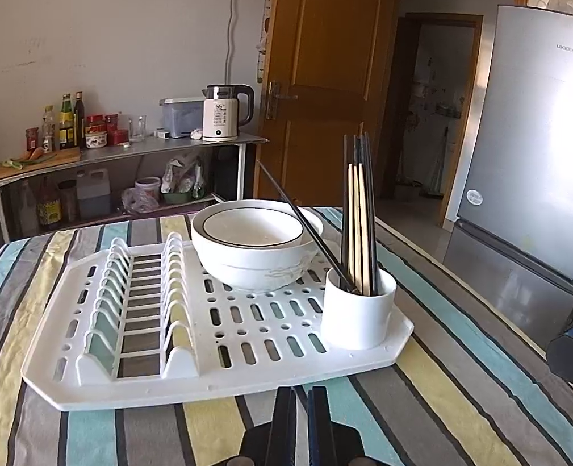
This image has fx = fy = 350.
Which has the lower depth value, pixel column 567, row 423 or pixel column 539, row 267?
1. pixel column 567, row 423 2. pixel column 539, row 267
1
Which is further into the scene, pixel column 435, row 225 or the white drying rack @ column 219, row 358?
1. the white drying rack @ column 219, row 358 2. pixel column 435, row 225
2
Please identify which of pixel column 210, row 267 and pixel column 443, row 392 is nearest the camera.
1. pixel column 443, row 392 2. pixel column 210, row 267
1
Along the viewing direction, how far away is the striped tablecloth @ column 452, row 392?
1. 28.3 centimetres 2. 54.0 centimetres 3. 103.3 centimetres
1
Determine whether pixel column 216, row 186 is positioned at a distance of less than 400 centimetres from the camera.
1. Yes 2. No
1
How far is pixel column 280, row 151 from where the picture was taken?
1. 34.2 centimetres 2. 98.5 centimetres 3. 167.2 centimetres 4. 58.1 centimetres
3
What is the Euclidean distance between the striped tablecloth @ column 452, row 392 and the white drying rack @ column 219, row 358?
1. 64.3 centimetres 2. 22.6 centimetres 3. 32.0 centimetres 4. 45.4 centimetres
2
